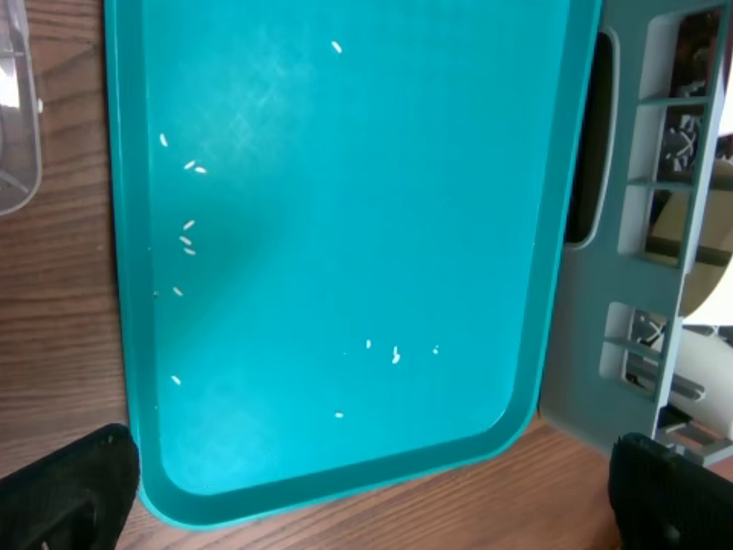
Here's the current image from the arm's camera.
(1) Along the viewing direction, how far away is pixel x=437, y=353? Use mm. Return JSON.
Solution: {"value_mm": 364}
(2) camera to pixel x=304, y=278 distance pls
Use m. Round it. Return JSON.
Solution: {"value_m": 0.31}
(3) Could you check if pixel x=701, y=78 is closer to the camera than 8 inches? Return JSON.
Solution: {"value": false}
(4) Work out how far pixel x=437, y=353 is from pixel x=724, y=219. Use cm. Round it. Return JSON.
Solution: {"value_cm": 20}
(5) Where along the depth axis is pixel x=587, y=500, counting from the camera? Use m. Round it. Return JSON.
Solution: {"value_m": 0.49}
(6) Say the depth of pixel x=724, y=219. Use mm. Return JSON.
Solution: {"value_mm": 298}
